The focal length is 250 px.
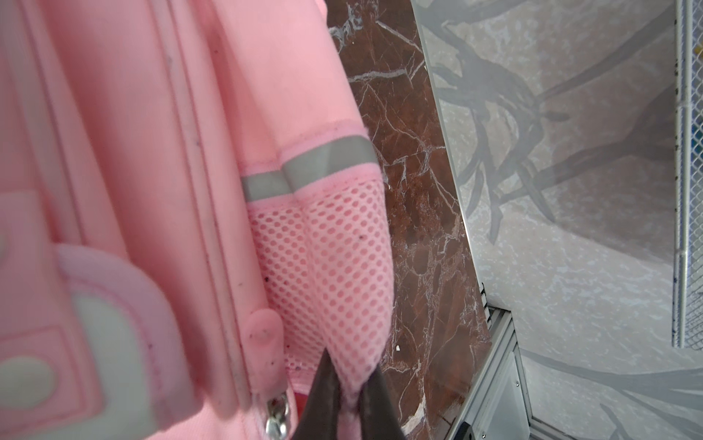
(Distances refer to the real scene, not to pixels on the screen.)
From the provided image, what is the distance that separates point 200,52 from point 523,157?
42.1cm

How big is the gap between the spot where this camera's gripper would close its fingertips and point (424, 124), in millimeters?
295

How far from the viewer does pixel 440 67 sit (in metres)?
0.393

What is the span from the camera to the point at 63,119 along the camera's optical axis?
6.6 cm

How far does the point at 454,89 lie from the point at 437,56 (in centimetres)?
5.5

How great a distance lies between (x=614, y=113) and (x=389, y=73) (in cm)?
26.6

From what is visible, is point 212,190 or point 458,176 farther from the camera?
point 458,176

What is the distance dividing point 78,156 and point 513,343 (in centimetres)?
65.0

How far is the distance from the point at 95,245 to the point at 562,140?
0.451 m

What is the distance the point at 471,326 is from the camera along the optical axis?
0.396 metres

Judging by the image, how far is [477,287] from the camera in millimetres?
407

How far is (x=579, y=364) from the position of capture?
0.441 m

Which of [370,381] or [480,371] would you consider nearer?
[370,381]

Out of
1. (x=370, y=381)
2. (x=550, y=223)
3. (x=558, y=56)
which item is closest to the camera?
(x=370, y=381)

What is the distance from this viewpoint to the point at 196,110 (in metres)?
0.079

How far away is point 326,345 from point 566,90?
40.3 cm

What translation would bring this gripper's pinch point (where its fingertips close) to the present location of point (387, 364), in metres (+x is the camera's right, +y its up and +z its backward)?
(0.042, -0.100, -0.177)

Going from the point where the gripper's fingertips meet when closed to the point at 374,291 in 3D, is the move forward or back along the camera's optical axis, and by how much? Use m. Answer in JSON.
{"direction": "back", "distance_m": 0.021}

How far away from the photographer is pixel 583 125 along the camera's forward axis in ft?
1.006

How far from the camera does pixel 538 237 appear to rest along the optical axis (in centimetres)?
39.8

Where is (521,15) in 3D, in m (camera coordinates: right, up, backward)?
(0.213, 0.236, -0.305)

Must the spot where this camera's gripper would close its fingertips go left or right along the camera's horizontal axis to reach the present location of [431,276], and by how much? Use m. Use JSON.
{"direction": "right", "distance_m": 0.109}

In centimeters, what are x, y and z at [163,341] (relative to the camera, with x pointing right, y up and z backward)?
(-5.2, -3.2, -6.9)

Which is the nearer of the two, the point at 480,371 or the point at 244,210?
the point at 244,210

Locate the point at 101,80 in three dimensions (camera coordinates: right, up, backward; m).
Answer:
(-0.074, 0.038, -0.073)

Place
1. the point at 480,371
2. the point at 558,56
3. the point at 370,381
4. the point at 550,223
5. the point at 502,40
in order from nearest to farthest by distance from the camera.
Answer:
the point at 370,381, the point at 558,56, the point at 502,40, the point at 550,223, the point at 480,371

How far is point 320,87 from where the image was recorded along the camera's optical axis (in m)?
0.076
